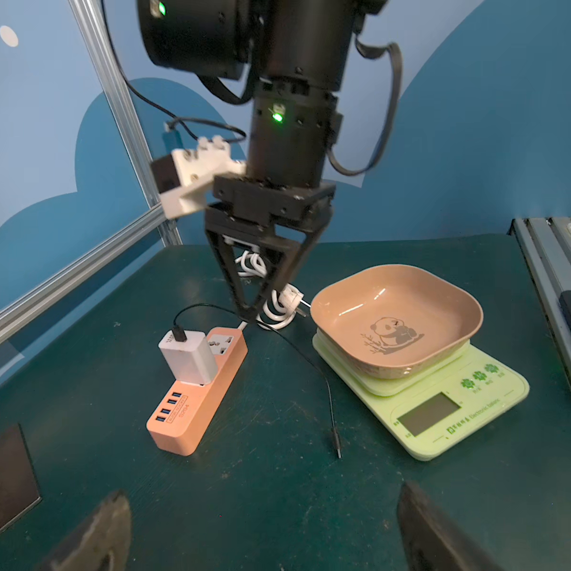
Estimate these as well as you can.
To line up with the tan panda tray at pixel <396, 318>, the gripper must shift right.
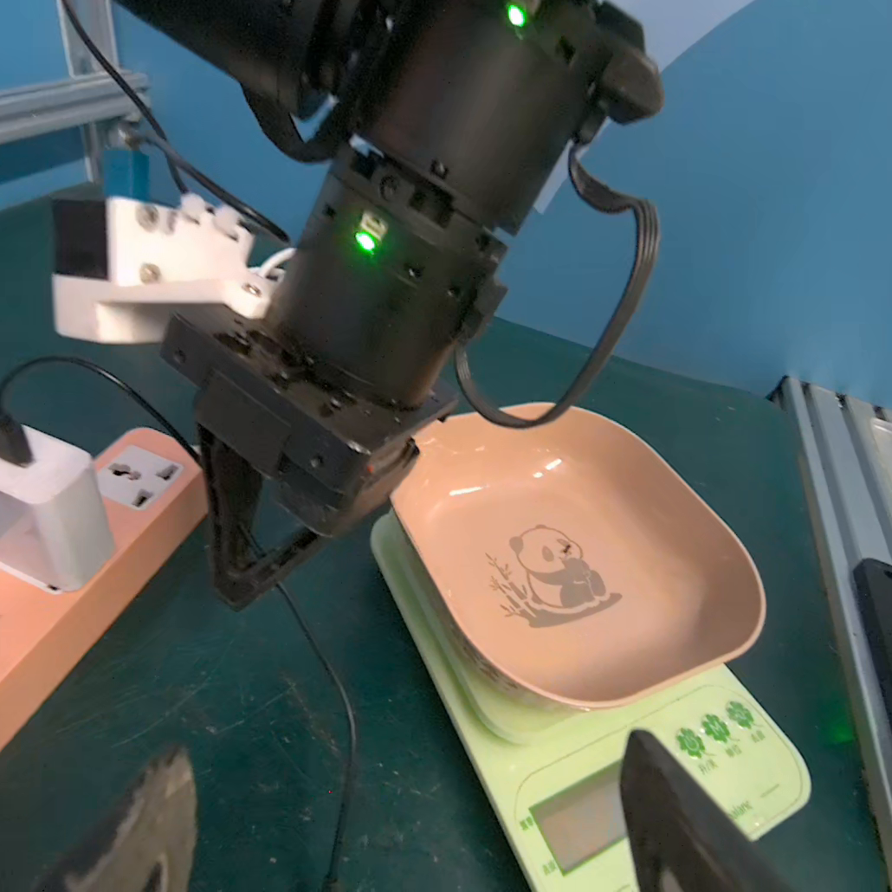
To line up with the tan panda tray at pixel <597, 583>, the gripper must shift right.
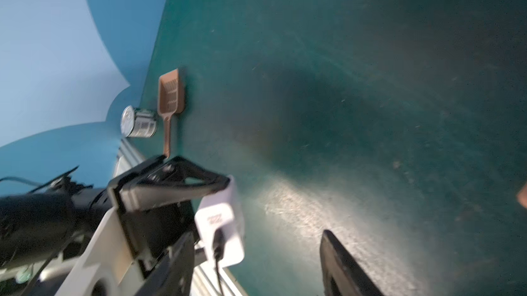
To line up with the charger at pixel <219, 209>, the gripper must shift left.
